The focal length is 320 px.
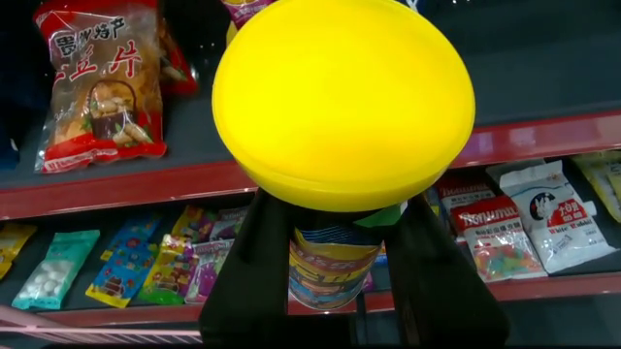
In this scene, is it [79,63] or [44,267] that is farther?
[44,267]

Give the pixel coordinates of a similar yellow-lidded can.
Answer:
[345, 97]

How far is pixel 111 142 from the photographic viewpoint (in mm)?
375

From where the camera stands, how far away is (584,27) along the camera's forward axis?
0.411m

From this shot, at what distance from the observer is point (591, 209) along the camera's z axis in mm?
653

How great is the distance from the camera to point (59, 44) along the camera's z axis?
1.390ft

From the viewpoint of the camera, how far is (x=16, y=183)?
15.69 inches

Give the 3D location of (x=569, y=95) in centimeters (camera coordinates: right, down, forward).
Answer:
(25.7, -8.7, 31.8)

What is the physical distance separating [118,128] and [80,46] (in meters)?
0.150

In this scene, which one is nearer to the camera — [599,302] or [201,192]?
[201,192]

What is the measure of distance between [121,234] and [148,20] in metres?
0.596

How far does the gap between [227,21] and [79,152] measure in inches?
11.92

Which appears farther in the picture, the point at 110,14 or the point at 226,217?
the point at 226,217

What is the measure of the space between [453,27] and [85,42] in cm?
51.7

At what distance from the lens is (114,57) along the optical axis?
0.390 metres

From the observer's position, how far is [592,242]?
621 mm

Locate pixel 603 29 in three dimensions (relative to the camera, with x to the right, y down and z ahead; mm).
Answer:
(364, -192, 400)

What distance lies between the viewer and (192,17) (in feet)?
1.705
